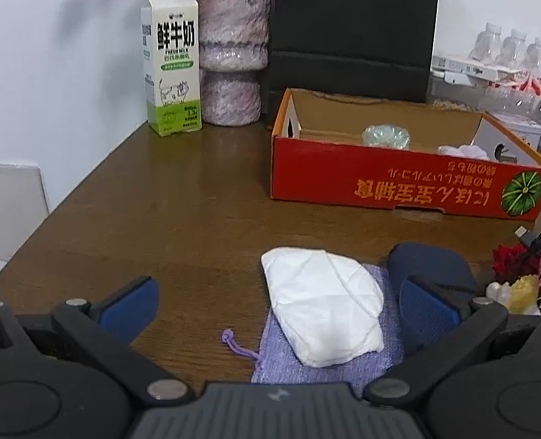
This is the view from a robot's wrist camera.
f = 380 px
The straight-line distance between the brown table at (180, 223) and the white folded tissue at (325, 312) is 176 mm.
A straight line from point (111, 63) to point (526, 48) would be 843 mm long.
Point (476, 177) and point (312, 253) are 207 mm apart.
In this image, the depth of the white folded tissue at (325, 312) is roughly 243 mm.
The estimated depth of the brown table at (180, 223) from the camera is 356 mm.
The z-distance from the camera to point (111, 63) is 665 mm.
